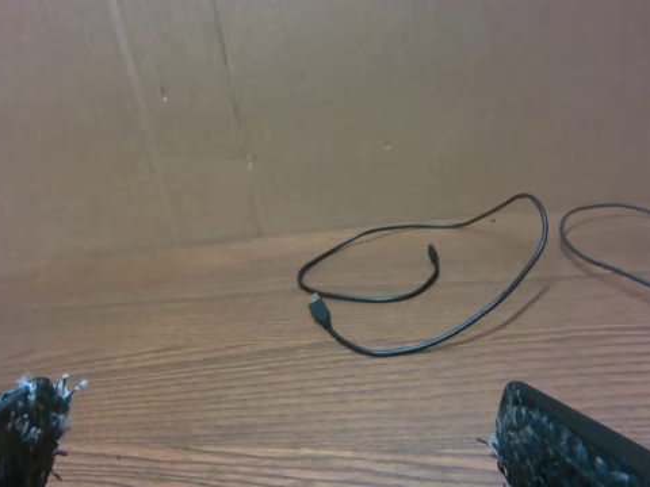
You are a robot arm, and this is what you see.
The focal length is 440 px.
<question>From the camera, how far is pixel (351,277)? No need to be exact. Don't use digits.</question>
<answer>Fifty-one centimetres</answer>
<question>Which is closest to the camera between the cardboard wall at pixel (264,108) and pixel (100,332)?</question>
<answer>Pixel (100,332)</answer>
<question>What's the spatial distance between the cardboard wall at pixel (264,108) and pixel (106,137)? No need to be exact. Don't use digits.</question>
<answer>Twenty-five centimetres</answer>
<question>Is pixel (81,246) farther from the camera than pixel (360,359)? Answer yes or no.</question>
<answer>Yes</answer>
